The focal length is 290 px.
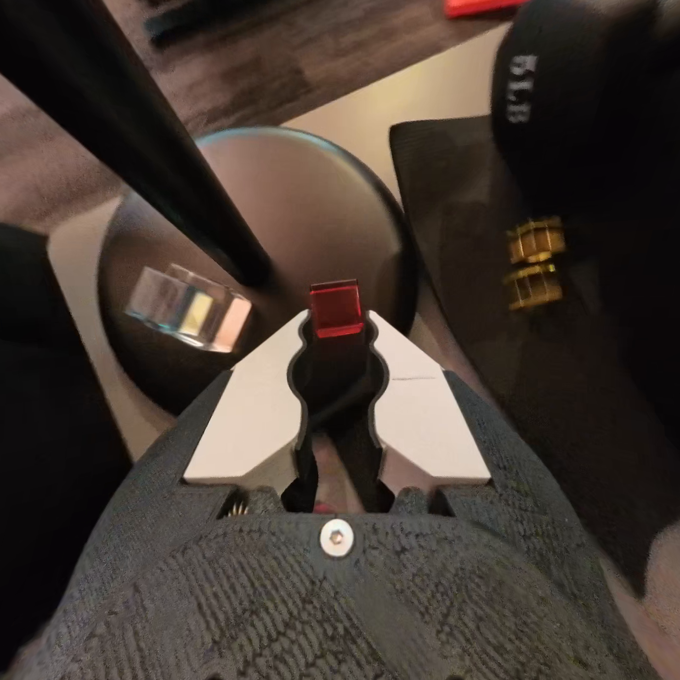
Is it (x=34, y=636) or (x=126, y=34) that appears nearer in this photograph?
(x=34, y=636)

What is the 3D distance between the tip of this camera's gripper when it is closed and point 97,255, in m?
0.226

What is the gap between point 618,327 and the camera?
0.724 feet

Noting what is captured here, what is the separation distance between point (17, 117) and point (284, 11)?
1032 mm

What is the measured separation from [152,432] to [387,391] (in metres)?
0.220

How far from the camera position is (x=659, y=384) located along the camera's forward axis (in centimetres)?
20.6

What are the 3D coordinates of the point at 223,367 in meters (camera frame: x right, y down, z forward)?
(-0.081, 0.019, 0.198)

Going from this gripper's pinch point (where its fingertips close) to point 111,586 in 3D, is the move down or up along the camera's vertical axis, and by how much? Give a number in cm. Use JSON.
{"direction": "down", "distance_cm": 5.5}

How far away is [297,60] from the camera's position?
40.70 inches

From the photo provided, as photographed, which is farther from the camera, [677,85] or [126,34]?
[126,34]

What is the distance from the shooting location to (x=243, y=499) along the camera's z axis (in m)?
0.064

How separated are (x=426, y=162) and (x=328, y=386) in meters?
0.180

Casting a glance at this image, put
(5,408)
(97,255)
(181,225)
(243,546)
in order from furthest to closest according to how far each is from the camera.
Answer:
(97,255) → (5,408) → (181,225) → (243,546)

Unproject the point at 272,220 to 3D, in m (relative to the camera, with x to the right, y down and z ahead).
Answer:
(-0.048, -0.086, 0.206)

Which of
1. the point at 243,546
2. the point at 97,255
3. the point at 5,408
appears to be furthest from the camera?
the point at 97,255

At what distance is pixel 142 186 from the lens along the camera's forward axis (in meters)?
0.097

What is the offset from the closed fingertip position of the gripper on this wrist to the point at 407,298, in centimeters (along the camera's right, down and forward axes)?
(4.9, -1.6, 5.2)

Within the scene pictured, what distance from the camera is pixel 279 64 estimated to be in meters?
1.032

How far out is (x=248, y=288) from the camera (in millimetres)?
201

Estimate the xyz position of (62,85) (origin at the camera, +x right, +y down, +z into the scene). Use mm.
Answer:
(-62, -57, 64)

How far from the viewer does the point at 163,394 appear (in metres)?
0.202

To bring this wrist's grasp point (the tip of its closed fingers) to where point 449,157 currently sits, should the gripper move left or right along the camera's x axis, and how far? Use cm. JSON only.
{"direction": "right", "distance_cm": 8.7}

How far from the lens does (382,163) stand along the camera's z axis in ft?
0.808

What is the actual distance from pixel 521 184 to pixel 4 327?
435 millimetres

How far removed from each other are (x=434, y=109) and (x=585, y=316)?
0.217 metres

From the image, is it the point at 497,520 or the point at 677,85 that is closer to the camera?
the point at 497,520

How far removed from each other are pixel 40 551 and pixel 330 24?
1.569m
